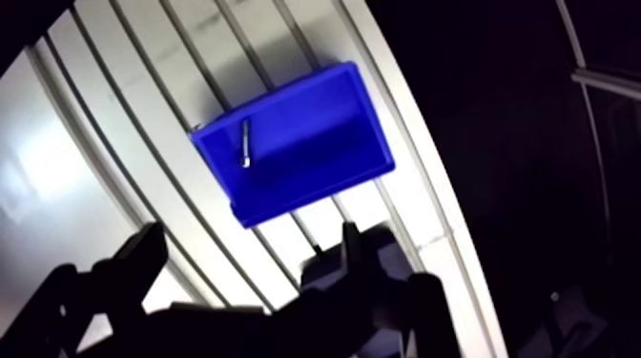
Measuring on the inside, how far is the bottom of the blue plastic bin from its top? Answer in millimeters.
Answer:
70
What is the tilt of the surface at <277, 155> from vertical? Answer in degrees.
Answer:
86
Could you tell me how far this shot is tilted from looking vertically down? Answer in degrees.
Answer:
21
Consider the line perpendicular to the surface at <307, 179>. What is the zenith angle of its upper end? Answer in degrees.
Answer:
83
